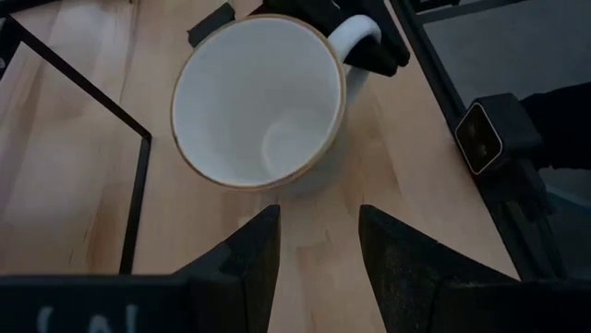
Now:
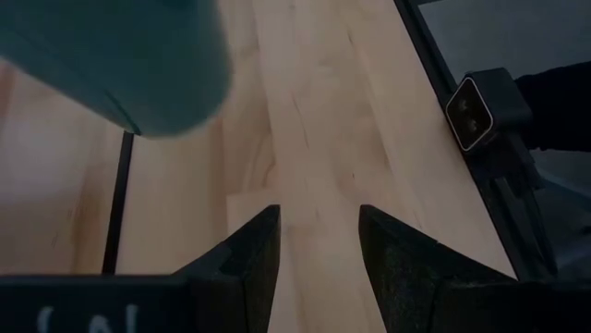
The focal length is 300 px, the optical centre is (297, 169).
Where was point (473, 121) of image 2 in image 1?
[483, 146]
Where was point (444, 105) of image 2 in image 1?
[453, 129]
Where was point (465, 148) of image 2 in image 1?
[476, 172]
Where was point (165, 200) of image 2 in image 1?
[178, 220]
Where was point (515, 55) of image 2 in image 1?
[525, 72]
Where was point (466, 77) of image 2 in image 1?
[475, 102]
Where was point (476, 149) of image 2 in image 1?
[486, 173]
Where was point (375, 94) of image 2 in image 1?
[384, 117]
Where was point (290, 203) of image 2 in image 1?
[300, 225]
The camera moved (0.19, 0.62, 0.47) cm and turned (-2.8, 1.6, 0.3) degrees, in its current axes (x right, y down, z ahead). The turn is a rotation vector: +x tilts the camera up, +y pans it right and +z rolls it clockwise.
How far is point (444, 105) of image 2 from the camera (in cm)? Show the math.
Match in image 1: (453, 129)
Lens distortion: small
Without the rotation = (453, 129) rotated by (2.8, -1.6, -0.3) degrees = (443, 114)
Disparity in y = 114 - 105 = 9 px, too small to triangulate
Depth by eye ≈ 26.4 cm
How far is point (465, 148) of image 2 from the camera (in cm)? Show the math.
Match in image 1: (476, 172)
Lens distortion: small
Without the rotation = (476, 172) rotated by (2.8, -1.6, -0.3) degrees = (465, 157)
Disparity in y = 157 - 148 = 9 px, too small to triangulate
Depth by eye ≈ 23.3 cm
